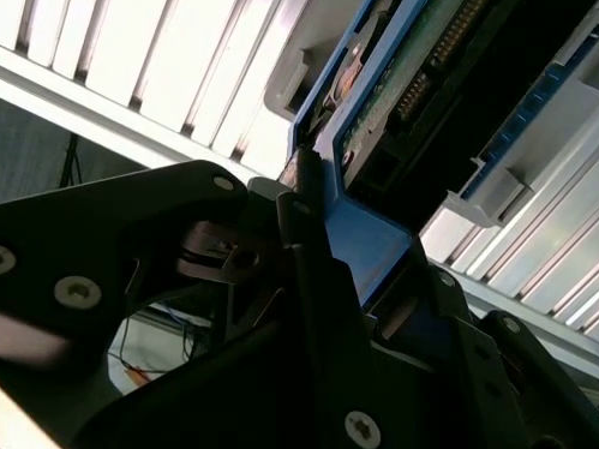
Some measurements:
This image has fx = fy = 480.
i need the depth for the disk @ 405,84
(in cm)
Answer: roughly 12.5 cm
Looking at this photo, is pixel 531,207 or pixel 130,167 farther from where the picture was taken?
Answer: pixel 130,167
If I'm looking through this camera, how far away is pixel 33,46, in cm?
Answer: roughly 32.7 cm
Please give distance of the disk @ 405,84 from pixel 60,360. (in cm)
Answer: roughly 10.1 cm
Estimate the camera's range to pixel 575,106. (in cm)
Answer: roughly 32.7 cm
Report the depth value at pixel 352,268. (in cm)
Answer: roughly 13.8 cm
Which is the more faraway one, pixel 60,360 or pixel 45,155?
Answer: pixel 45,155
